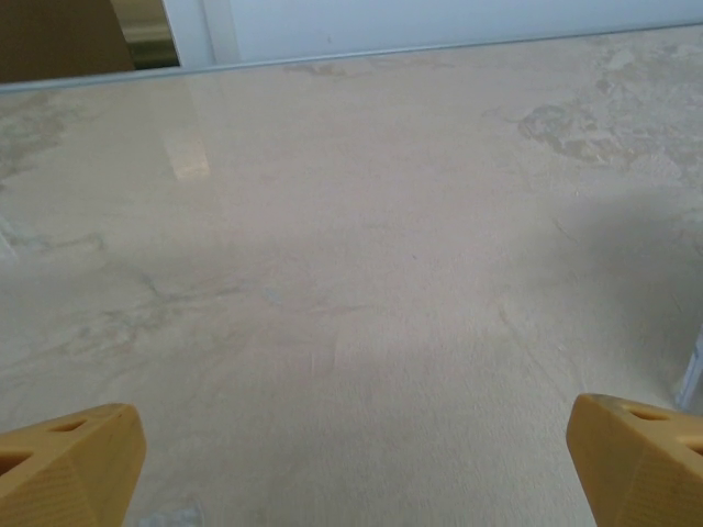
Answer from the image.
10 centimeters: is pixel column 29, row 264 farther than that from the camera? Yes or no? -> Yes
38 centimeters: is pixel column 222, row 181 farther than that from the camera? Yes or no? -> No
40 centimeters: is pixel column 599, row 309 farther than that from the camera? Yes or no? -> No
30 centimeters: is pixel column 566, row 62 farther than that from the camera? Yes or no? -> Yes
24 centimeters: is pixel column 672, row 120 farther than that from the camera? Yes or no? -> Yes
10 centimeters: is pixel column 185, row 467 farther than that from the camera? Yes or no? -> Yes
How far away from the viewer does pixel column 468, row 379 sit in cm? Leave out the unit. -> 18.3
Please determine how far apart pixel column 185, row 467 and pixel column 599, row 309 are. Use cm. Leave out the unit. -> 19.7
